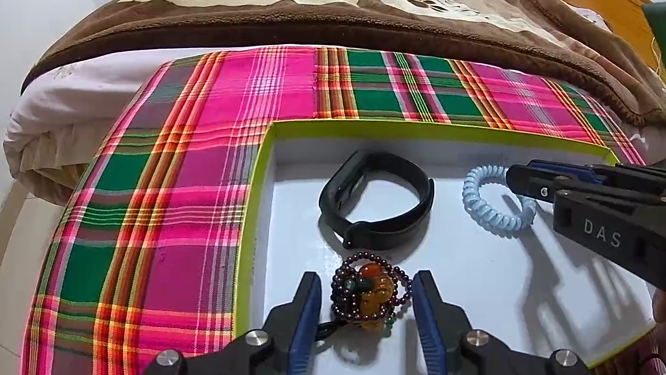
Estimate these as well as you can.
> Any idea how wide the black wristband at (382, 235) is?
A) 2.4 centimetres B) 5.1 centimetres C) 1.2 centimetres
B
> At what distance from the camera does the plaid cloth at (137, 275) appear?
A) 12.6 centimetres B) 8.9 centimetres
A
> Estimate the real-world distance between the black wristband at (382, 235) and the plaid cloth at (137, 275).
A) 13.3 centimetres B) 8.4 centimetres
A
